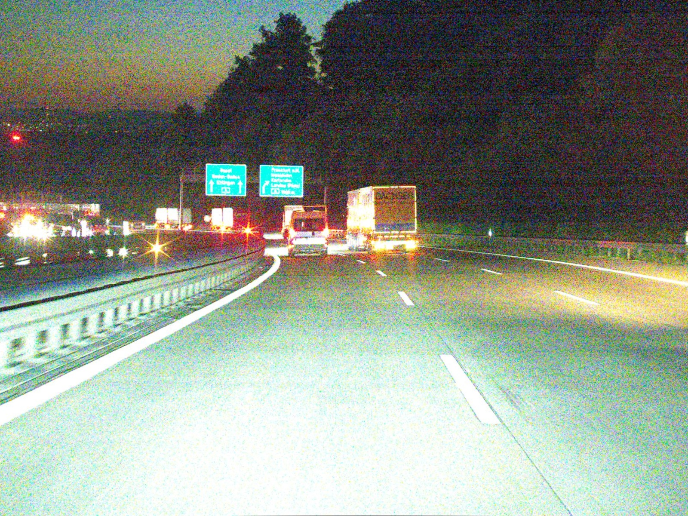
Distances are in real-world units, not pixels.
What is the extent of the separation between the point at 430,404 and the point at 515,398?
3.15ft

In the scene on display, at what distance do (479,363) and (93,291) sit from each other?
4.98m

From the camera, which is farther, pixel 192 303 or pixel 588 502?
pixel 192 303

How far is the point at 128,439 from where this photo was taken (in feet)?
35.2

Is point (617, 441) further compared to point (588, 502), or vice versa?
point (617, 441)

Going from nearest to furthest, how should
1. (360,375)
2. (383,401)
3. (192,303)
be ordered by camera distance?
(383,401)
(360,375)
(192,303)

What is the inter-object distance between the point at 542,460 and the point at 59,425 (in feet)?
12.6

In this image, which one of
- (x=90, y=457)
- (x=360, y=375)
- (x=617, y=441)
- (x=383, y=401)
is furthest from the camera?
(x=360, y=375)

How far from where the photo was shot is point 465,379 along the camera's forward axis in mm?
15332

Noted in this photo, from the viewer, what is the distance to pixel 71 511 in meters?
7.99

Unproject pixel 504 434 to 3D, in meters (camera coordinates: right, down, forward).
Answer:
(1.21, 1.33, 11.17)

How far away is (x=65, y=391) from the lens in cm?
1382

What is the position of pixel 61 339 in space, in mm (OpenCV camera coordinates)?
(-3487, 994, 18202)

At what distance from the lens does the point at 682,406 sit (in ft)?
42.8

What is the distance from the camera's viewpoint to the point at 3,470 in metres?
9.27

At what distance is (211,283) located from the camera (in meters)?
34.1

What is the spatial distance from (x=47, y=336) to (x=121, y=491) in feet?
26.9

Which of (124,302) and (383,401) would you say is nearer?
(383,401)

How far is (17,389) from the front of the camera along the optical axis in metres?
14.2

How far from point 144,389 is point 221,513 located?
20.3 ft

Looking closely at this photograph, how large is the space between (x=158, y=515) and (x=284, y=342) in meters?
12.0

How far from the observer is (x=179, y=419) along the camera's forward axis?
1187cm

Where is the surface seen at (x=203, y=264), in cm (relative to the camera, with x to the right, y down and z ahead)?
(-287, 13, 3020)
